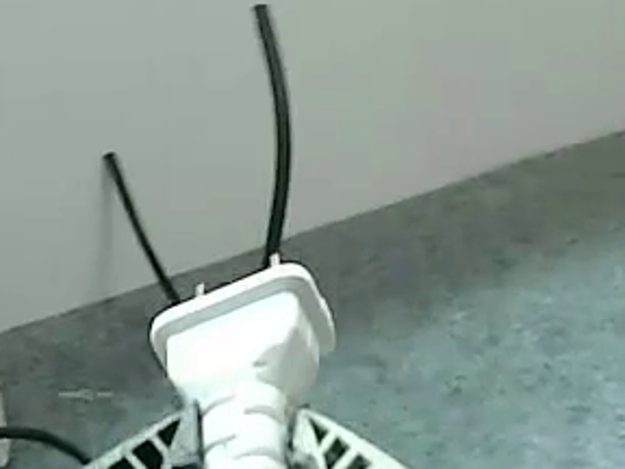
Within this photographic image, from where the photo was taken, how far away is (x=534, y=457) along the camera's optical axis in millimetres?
384

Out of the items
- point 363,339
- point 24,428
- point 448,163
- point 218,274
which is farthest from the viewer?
point 448,163

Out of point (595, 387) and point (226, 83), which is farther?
point (226, 83)

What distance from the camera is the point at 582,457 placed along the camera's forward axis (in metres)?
0.385

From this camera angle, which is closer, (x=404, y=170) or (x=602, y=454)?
(x=602, y=454)

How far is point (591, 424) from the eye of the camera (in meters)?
0.402

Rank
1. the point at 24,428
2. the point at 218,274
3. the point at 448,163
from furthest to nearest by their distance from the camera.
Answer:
the point at 448,163 → the point at 218,274 → the point at 24,428

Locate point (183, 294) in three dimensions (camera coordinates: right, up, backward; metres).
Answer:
(-0.066, -0.031, -0.500)

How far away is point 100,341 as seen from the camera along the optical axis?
0.466m

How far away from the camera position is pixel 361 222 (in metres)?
0.565

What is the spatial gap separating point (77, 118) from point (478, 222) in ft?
0.770

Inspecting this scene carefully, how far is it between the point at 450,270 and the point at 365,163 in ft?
0.277

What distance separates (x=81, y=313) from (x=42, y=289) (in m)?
0.024

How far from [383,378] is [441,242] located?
0.426ft

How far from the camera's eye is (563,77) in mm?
617

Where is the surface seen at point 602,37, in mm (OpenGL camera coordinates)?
(178, 121, -623)

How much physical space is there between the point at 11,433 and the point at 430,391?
176 millimetres

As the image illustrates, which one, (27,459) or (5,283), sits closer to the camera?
(27,459)

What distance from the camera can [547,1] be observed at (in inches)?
23.07

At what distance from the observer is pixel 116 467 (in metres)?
0.114

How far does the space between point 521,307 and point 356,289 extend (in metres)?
0.082

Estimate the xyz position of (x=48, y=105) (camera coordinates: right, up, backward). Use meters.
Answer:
(-0.119, 0.058, -0.442)

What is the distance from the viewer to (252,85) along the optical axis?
498mm
